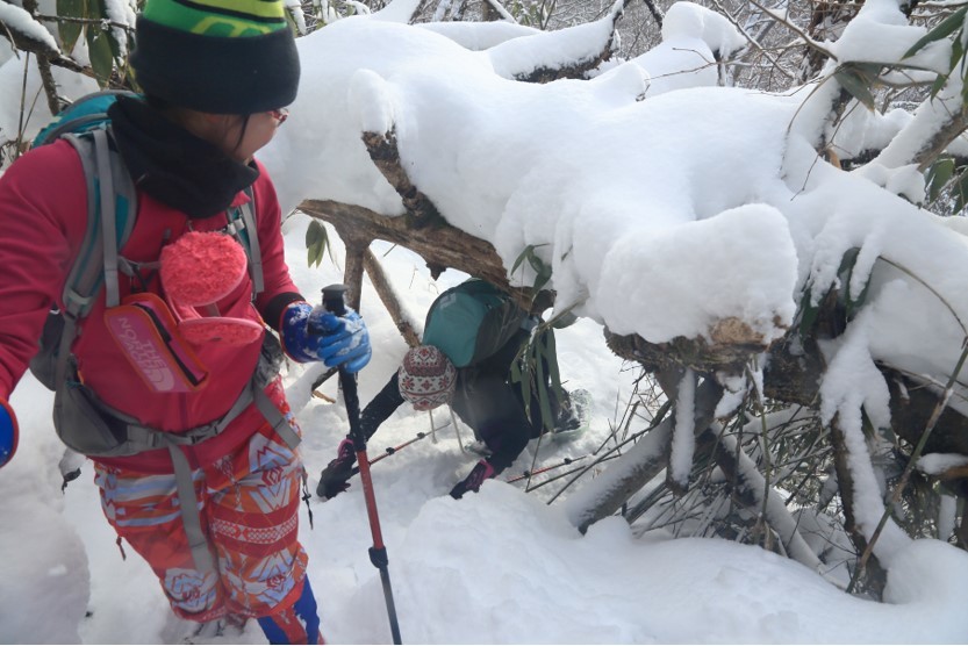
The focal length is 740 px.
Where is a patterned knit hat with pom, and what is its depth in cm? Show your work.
Pixel: (427, 378)
Endpoints: (422, 345), (430, 409)
Span in pixels = √((430 - 422)² + (409 - 345)²) = 64 px
Actual span ≈ 18.5 cm
Depth = focal length · actual span / span in pixels = 740 · 18.5 / 64 = 213.9 cm
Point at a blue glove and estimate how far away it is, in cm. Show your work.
Pixel: (325, 337)
Endpoints: (282, 322), (371, 352)
Span in pixels = √((371 - 282)² + (352 - 322)²) = 94 px
Actual span ≈ 16.7 cm
Depth = focal length · actual span / span in pixels = 740 · 16.7 / 94 = 131.5 cm
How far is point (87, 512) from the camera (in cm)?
191.1
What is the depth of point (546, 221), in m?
1.54
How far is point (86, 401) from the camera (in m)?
1.14
